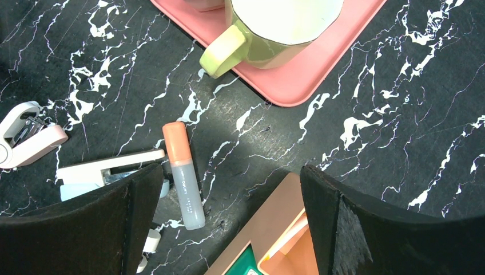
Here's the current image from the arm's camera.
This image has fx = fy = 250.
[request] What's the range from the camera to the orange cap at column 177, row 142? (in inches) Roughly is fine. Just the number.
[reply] 10
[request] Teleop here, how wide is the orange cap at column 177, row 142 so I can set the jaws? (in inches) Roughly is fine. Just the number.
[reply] 1
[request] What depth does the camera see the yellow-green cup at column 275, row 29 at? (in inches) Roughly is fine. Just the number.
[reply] 7
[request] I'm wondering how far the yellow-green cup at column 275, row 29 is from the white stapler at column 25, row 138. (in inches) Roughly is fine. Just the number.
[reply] 10
